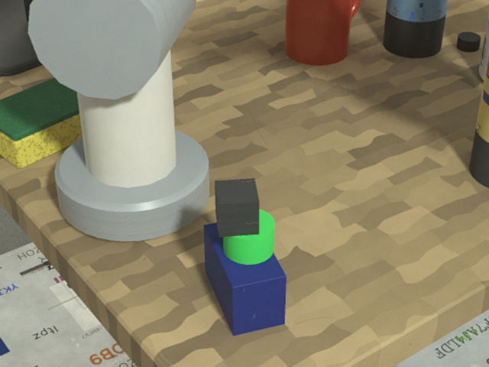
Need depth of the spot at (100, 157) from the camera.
It's roughly 651 mm from the lens.
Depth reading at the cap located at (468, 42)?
Roughly 903 mm from the viewpoint.
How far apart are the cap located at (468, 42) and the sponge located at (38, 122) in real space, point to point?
Roughly 440 mm in a straight line.
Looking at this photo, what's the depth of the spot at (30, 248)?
Approximately 1704 mm.
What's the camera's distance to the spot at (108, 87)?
Close to 593 mm.
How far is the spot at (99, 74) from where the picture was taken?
589 mm.
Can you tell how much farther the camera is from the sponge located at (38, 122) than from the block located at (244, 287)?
Just about 175 mm.
